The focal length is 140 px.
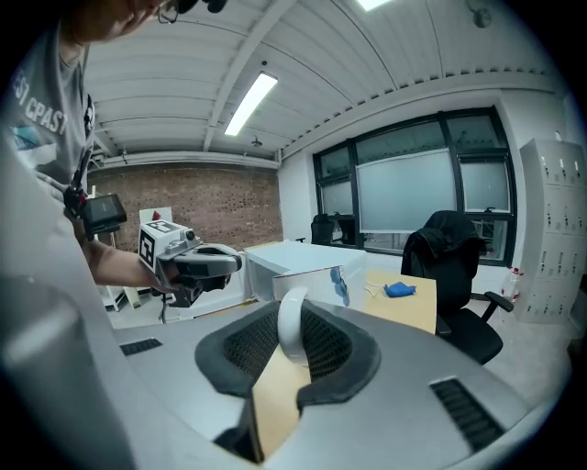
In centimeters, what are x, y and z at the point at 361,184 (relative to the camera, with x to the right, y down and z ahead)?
(143.8, -97.8, 247.2)

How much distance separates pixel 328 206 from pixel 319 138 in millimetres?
1517

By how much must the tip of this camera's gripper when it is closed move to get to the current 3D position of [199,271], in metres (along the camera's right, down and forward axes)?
(-0.131, 0.005, 0.083)

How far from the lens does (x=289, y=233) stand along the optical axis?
3.931m

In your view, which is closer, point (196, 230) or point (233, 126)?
point (233, 126)

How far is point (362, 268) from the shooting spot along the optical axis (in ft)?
1.454

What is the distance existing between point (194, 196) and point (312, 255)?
3208 mm

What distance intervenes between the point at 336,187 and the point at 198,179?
122.44 inches

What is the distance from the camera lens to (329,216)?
9.945 ft

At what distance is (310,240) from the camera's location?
11.004 ft

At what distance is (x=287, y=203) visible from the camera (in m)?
3.794

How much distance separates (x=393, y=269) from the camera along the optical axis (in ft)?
6.672

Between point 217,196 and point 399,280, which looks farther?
point 217,196

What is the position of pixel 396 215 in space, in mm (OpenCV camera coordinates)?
(1891, -322, 2070)

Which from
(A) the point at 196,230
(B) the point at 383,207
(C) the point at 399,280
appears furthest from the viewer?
(A) the point at 196,230

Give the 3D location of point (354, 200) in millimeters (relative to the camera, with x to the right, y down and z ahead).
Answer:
(1297, -654, 2559)

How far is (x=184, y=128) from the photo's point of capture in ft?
5.935

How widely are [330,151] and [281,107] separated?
1510mm

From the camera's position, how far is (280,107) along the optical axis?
1.834 m

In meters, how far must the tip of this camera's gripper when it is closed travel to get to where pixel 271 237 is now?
3.881

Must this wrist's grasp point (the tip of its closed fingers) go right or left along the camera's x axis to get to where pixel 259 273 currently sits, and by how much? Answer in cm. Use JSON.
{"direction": "left", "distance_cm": 13.4}

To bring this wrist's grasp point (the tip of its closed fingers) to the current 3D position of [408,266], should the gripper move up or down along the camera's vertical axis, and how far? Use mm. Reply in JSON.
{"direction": "down", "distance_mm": 167}

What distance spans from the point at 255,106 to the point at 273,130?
1300 millimetres

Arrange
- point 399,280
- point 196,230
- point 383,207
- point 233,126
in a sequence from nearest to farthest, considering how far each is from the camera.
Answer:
point 399,280
point 233,126
point 383,207
point 196,230

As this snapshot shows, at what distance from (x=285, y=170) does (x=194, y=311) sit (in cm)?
377.9

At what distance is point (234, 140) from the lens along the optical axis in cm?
267.5
